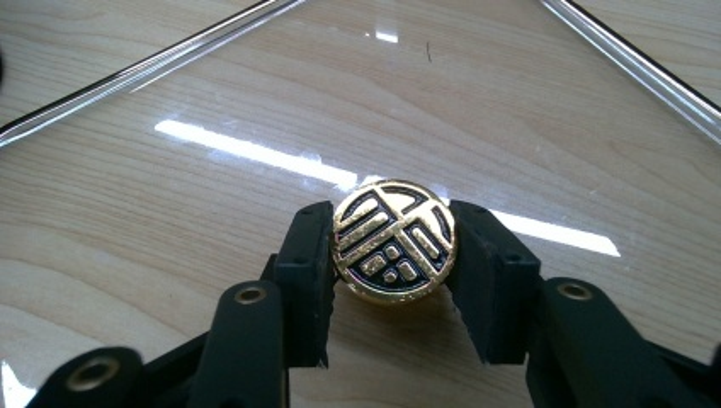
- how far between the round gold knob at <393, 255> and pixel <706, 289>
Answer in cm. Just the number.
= 10.7
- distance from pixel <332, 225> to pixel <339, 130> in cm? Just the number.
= 6.0
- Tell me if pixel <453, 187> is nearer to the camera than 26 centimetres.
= Yes
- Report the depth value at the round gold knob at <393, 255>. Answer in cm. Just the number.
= 8.6
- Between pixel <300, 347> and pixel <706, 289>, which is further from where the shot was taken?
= pixel <706, 289>
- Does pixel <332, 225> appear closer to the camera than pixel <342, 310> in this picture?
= Yes
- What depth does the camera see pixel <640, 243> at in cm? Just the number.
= 12.2
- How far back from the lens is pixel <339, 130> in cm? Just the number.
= 14.1
